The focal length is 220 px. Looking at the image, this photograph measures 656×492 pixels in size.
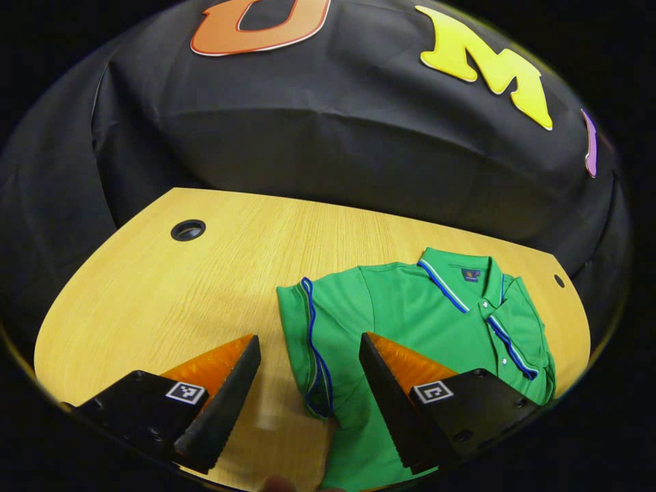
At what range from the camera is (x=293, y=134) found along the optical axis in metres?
0.308

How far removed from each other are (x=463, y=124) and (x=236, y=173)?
42.1 cm

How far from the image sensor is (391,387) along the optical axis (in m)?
0.079

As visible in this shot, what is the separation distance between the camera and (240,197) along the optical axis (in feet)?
1.205

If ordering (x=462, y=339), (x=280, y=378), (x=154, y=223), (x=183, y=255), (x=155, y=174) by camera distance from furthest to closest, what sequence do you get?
1. (x=155, y=174)
2. (x=154, y=223)
3. (x=183, y=255)
4. (x=462, y=339)
5. (x=280, y=378)

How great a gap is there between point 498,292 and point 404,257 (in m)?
0.166

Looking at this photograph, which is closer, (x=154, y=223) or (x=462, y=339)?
(x=462, y=339)

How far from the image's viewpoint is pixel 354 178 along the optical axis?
14.07 inches

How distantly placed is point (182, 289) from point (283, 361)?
0.135m

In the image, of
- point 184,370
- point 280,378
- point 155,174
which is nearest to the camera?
point 184,370

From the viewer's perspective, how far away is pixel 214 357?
9.8cm

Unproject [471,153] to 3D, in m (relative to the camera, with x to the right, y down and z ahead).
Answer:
(0.259, -0.187, 0.295)

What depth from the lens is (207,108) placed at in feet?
0.864

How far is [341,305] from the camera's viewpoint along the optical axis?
20.7cm

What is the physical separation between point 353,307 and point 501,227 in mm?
441

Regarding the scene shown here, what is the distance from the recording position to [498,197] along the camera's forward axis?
34.9cm

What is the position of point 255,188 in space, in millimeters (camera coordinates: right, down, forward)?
(-134, -123, 382)

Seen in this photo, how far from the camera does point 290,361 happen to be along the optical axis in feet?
0.502

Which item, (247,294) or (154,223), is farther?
(154,223)

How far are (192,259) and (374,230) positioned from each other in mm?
262

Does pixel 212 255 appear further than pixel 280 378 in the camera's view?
Yes

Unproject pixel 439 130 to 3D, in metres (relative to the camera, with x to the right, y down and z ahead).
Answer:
(0.186, -0.215, 0.280)

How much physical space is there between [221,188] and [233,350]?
37.2cm
